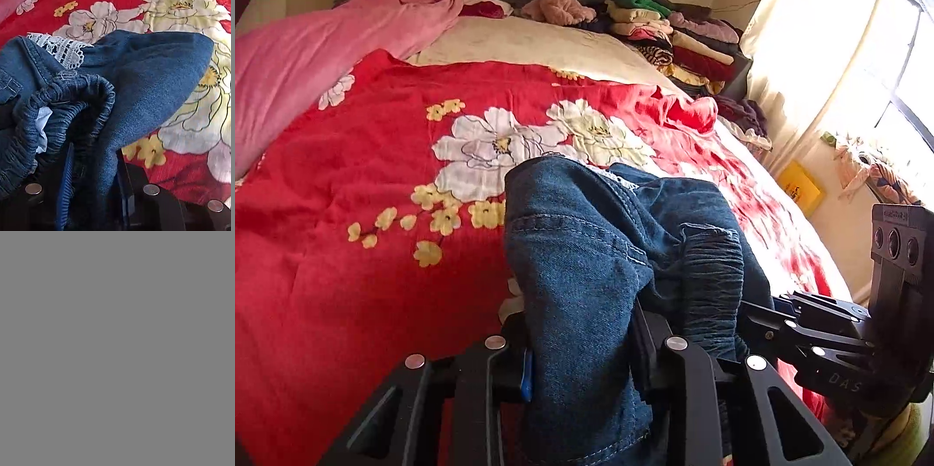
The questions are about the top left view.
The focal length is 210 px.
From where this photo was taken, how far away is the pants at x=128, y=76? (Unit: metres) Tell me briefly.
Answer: Around 0.149 metres.
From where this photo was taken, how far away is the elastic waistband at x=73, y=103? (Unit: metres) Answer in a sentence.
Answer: It's about 0.129 metres away.
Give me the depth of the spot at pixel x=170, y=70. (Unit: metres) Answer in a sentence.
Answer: I'd estimate 0.153 metres.
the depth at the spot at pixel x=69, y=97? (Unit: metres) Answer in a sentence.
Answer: That's 0.128 metres.
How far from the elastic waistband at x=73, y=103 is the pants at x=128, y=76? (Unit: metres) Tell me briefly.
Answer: Straight line: 0.045 metres.
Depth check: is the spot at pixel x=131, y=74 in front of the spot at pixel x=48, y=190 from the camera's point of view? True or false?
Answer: false
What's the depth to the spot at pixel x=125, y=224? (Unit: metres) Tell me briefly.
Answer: Around 0.072 metres.
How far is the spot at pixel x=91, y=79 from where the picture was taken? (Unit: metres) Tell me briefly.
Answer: 0.127 metres.
